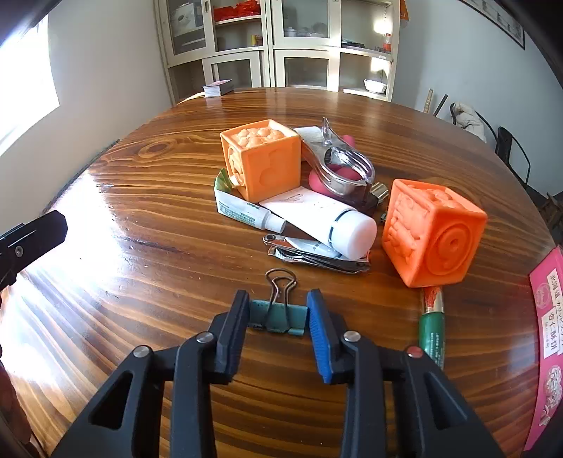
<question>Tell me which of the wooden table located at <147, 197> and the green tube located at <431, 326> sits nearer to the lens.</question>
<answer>The green tube.</answer>
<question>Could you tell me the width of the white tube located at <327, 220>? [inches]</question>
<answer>1.1 in.</answer>
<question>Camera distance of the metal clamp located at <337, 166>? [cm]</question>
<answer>17.0 cm.</answer>
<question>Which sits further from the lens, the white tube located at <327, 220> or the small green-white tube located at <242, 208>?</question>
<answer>The small green-white tube.</answer>
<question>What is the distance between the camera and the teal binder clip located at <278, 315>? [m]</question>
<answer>0.115 m.</answer>
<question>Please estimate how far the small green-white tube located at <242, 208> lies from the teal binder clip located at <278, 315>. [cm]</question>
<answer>8.5 cm.</answer>
